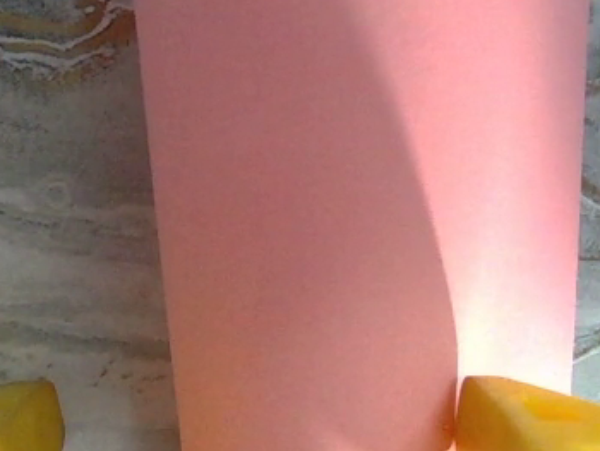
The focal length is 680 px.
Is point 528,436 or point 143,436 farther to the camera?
point 143,436

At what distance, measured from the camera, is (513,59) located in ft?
0.315

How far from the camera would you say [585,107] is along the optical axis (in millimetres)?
128

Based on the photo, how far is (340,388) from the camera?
0.092 m

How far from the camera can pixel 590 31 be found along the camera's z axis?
124 millimetres

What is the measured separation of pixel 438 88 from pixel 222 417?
0.171 feet

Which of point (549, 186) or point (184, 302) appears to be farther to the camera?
point (549, 186)

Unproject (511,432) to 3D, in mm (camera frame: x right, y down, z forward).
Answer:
(23, 23, 79)

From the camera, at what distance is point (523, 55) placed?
98 millimetres

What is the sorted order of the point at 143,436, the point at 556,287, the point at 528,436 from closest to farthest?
the point at 528,436
the point at 143,436
the point at 556,287

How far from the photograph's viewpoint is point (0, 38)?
7.8 centimetres

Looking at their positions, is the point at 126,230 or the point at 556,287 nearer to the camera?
the point at 126,230

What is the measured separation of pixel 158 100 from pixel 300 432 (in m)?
0.048

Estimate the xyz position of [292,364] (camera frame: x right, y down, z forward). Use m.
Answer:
(-0.001, 0.018, 0.090)

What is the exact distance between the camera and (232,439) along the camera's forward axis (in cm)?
9.3

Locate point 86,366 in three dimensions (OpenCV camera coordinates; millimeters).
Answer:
(-30, 20, 95)

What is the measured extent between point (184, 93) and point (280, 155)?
0.014 m

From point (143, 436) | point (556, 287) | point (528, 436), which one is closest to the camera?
point (528, 436)

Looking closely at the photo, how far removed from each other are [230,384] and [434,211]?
0.117ft

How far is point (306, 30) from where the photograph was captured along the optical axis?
7.8 cm

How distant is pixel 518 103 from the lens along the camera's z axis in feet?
0.328
